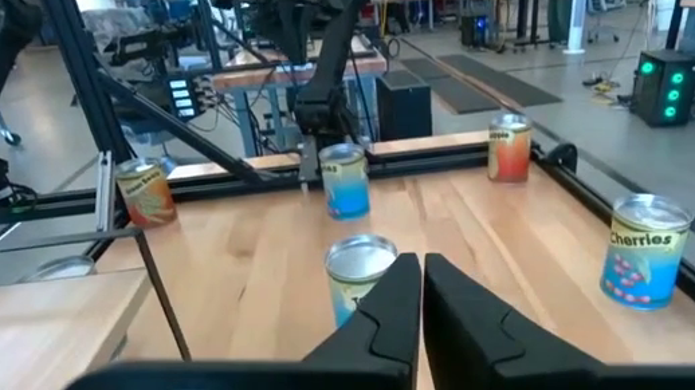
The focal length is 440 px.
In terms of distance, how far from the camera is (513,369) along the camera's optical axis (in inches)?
2.21

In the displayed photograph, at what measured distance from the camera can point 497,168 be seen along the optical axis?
713 mm

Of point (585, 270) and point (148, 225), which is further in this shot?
point (148, 225)

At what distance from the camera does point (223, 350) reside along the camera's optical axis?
0.453 m

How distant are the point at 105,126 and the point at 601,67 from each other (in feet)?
16.115

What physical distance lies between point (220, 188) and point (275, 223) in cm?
17.0

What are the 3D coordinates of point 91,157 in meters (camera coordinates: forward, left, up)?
(3.175, 1.778, 0.261)

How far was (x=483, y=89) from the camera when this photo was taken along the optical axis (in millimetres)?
4117

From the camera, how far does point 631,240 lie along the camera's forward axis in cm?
40.6

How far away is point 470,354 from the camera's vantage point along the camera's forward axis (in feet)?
0.220

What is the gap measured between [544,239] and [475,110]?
3178 mm

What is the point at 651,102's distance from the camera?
3.082 meters

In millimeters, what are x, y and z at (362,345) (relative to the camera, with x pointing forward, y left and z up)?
(63, -2, -22)

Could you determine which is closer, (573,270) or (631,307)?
(631,307)

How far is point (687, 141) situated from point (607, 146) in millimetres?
539

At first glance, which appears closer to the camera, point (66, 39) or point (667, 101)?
point (66, 39)

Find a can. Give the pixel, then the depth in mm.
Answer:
[364, 271], 387 mm

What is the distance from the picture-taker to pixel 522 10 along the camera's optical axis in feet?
16.342
